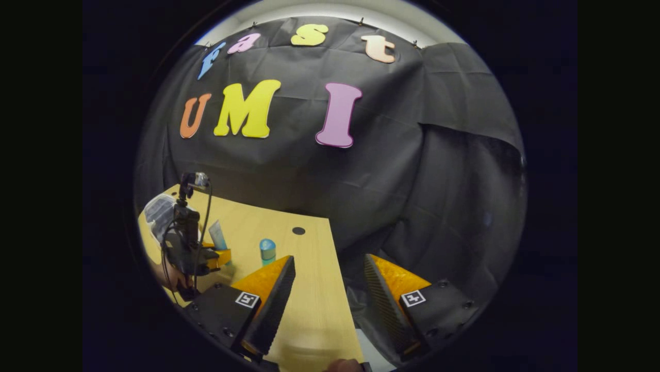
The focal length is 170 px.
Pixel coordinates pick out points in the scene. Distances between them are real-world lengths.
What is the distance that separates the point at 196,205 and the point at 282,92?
770 mm

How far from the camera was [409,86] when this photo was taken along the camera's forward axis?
2.155ft

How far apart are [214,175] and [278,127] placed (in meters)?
0.459

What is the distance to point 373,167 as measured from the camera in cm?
82.6

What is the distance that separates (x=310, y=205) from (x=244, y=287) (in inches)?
31.07

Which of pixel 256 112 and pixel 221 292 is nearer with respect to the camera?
pixel 221 292

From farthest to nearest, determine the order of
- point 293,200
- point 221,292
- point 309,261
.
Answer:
point 293,200, point 309,261, point 221,292

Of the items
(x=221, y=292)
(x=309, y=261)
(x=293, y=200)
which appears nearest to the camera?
(x=221, y=292)

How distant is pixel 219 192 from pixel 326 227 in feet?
2.093

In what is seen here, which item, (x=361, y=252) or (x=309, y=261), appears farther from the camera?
(x=361, y=252)

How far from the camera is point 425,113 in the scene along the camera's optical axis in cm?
72.1

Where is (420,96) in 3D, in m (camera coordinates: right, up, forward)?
(0.544, 0.690, 0.696)

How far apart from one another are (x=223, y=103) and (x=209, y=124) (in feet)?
0.489

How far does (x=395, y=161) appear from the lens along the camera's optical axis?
2.701 ft

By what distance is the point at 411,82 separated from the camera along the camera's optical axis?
0.645 metres

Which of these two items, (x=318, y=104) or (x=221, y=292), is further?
(x=318, y=104)

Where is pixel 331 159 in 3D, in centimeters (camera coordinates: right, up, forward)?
(1.9, 22.2, 77.7)

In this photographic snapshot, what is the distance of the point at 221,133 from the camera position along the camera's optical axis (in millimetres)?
688

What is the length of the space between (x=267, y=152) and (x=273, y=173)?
0.121m

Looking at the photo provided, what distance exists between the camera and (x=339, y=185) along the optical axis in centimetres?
83.7

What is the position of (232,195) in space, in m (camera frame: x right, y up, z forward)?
(-0.522, 0.037, 0.827)

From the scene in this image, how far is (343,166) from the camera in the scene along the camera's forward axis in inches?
31.35

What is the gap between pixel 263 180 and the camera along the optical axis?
80.2 centimetres
